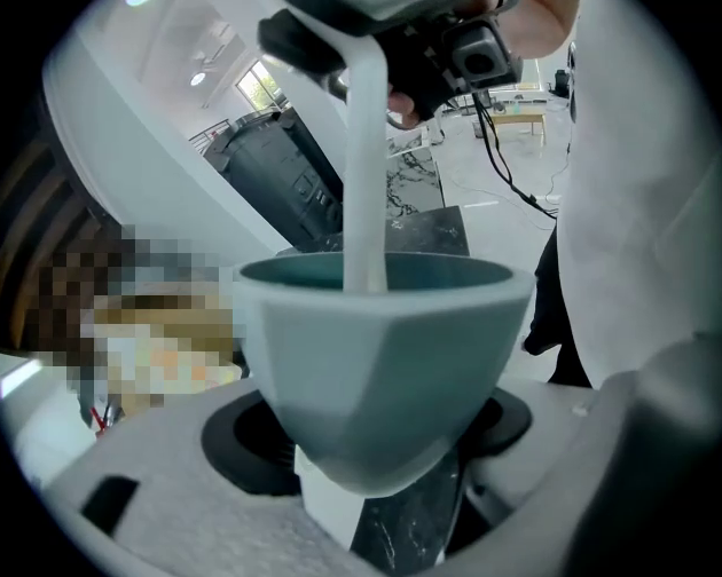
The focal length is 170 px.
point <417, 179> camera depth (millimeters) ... 733
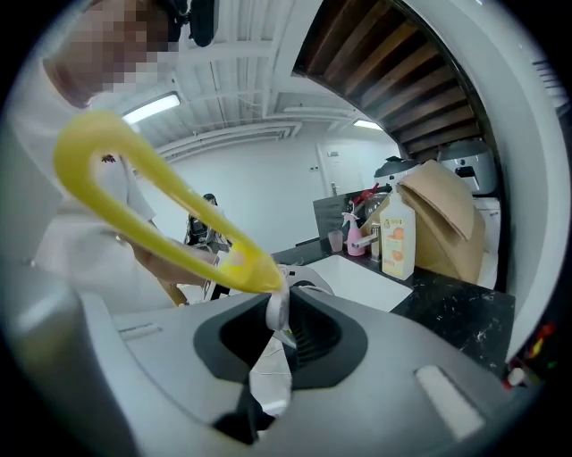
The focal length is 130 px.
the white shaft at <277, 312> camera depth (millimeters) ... 83
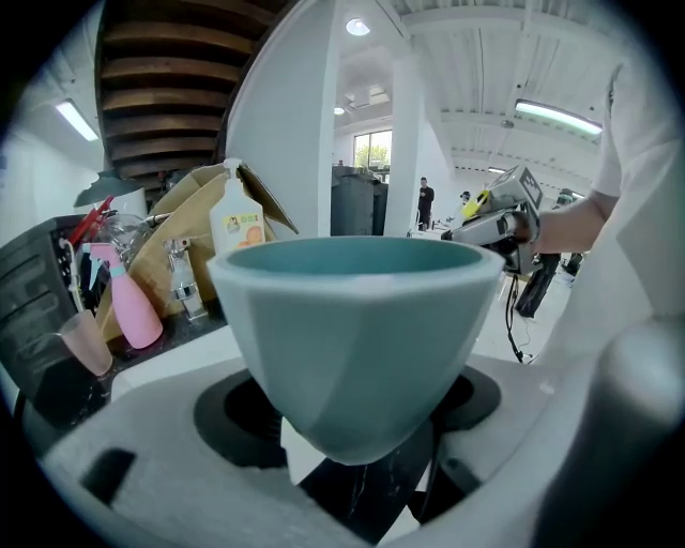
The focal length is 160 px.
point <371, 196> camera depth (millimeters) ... 1285
